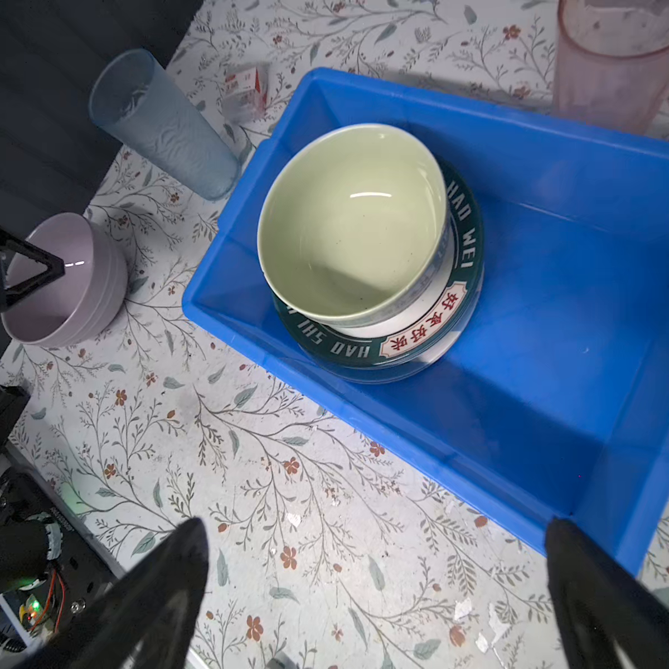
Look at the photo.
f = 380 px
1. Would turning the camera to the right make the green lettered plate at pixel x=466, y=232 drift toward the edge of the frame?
No.
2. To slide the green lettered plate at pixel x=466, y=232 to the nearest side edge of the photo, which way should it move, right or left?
Right.
